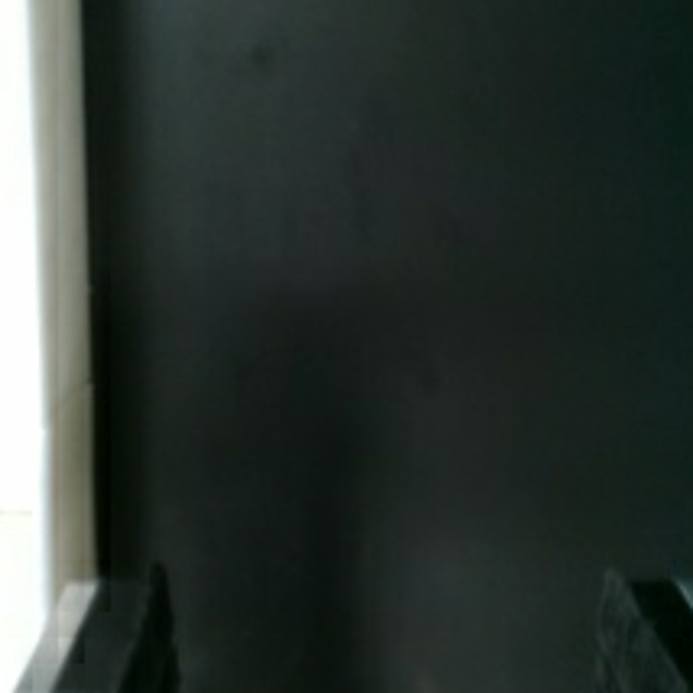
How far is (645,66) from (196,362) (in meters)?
0.163

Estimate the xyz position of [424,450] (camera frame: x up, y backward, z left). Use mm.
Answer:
(-21, -186, -28)

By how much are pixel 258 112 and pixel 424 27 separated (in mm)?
57

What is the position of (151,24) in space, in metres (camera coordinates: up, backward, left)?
(0.058, -0.166, 0.063)

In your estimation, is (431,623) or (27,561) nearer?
(27,561)

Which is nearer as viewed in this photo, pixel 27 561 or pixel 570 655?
pixel 27 561

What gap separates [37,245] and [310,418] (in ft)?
0.292

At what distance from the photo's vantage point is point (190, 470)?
0.183 metres

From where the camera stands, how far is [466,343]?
182mm

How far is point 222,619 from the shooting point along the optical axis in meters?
0.190

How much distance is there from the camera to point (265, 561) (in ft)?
0.617

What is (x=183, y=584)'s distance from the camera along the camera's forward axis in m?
0.188

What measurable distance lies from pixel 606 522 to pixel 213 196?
0.157 meters

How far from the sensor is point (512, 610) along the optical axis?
194 millimetres

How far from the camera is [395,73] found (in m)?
0.170

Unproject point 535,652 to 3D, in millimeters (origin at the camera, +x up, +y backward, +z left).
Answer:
(-66, -197, -72)

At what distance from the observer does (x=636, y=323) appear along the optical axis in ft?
0.600

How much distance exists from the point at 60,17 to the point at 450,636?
17.6cm

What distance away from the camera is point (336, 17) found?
0.168 meters

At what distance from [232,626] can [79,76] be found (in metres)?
0.117
